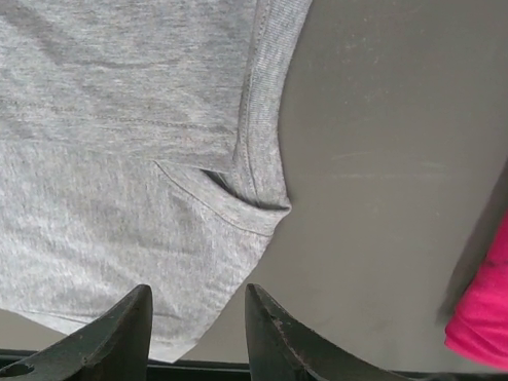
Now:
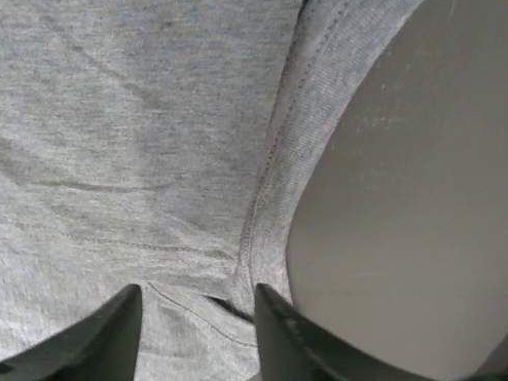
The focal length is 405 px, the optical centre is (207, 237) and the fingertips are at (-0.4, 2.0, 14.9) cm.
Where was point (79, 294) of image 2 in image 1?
[101, 186]
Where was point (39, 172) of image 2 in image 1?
[74, 52]
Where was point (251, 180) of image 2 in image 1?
[245, 47]
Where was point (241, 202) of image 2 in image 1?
[238, 71]
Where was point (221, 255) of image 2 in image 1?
[222, 130]
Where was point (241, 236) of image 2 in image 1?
[239, 109]
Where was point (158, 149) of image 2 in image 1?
[171, 22]
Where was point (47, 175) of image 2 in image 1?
[81, 55]
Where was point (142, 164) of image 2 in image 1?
[158, 38]
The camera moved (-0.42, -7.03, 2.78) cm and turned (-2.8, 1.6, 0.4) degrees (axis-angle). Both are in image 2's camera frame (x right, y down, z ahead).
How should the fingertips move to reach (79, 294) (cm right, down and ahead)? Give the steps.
In image 1: (101, 186)
Lens distortion: small
Corrected for the turn = (101, 186) rotated by (2.8, -1.6, -0.4) degrees = (88, 166)
Shift in y = 166 - 294 = -128 px
Pixels from centre = 166 - 237 = -71 px
Depth = (focal length * move down - pixels from centre * move ahead) / shift = (405 * (-7.03) - (-71) * 2.78) / (-128) = (-2847.15 - (-197.38)) / (-128) = -2649.77 / (-128) = 20.7 cm
Right of the camera = (x - centre x) * depth / focal length = (79 - 207) * 20.7 / 405 = -6.5 cm
Down from the camera = (y - centre y) * depth / focal length = (294 - 237) * 20.7 / 405 = 2.9 cm
Offset = (right, down, depth) - fingertips = (-6.5, 2.9, 20.7) - (-0.4, 2.0, 14.9) = (-6.1, 0.9, 5.8) cm
Between the fingers? no
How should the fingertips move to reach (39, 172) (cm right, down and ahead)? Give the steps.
In image 1: (74, 52)
Lens distortion: small
Corrected for the turn = (74, 52) rotated by (2.8, -1.6, -0.4) degrees = (57, 27)
Shift in y = 27 - 172 = -145 px
Pixels from centre = 27 - 237 = -210 px
Depth = (focal length * move down - pixels from centre * move ahead) / shift = (405 * (-7.03) - (-210) * 2.78) / (-145) = (-2847.15 - (-583.8)) / (-145) = -2263.35 / (-145) = 15.6 cm
Right of the camera = (x - centre x) * depth / focal length = (39 - 207) * 15.6 / 405 = -6.5 cm
Down from the camera = (y - centre y) * depth / focal length = (172 - 237) * 15.6 / 405 = -2.5 cm
Offset = (right, down, depth) - fingertips = (-6.5, -2.5, 15.6) - (-0.4, 2.0, 14.9) = (-6.1, -4.5, 0.7) cm
Between the fingers? no
